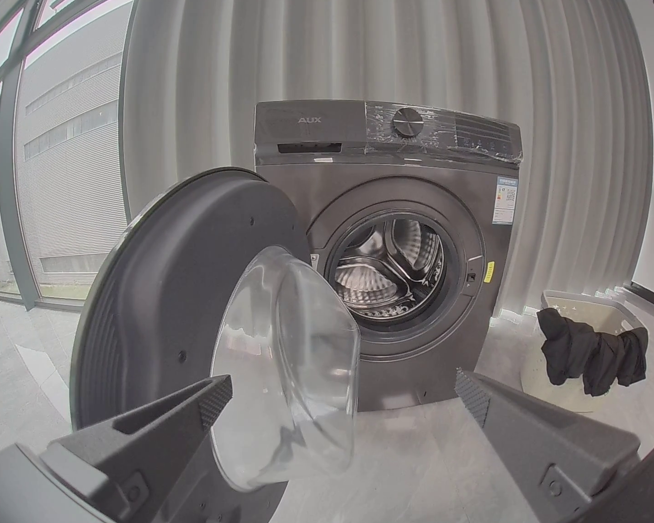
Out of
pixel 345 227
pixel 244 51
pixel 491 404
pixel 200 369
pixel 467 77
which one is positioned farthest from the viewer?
pixel 467 77

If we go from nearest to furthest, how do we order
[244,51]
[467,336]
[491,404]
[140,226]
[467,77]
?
[491,404] → [140,226] → [467,336] → [244,51] → [467,77]

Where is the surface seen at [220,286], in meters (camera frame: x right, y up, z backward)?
(-0.078, -0.018, -0.166)

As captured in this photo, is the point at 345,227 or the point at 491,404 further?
the point at 345,227

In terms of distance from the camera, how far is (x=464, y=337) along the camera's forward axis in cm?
56.9

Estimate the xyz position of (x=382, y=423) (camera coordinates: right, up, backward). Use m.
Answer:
(0.164, -0.493, -0.626)

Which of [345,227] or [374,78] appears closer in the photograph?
[345,227]

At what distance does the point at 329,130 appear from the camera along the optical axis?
0.40m

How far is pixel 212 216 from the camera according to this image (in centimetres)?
15.3

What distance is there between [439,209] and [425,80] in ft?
2.23

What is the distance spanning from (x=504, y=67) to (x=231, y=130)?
119.9 centimetres

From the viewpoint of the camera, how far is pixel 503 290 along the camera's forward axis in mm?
1017

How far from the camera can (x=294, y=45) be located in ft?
2.16

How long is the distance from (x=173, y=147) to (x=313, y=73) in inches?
22.57

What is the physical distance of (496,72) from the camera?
665 millimetres

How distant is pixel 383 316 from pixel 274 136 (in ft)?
1.69

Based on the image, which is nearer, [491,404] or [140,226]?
[491,404]

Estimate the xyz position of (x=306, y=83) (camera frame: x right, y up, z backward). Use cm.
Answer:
(-8.0, 63.6, -72.6)

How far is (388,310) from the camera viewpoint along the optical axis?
0.66 m

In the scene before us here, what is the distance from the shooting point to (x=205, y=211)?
147 mm

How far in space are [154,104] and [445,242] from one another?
1.10m

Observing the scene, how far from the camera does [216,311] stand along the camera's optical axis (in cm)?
16.0

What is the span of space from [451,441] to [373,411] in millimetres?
256
